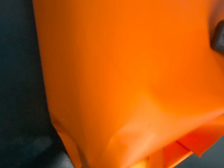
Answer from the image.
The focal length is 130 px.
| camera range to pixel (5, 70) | 8 centimeters. |
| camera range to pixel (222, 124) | 11 centimeters. |
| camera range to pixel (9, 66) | 8 centimeters. |
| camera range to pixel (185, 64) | 7 centimeters. |
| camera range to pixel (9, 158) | 8 centimeters. |
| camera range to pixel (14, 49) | 9 centimeters. |
